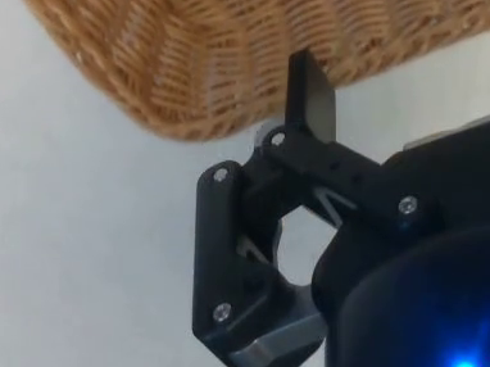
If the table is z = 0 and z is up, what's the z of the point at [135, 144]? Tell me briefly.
Measured up from the table, the point at [135, 144] is at 0.000 m.

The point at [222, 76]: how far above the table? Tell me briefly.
The point at [222, 76] is 0.035 m above the table.

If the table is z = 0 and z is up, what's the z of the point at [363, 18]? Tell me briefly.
The point at [363, 18] is 0.039 m above the table.

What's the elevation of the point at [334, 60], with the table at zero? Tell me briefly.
Measured up from the table, the point at [334, 60] is at 0.055 m.

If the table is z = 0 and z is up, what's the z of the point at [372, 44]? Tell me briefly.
Measured up from the table, the point at [372, 44] is at 0.052 m.

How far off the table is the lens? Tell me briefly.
The lens's height over the table is 0.377 m.

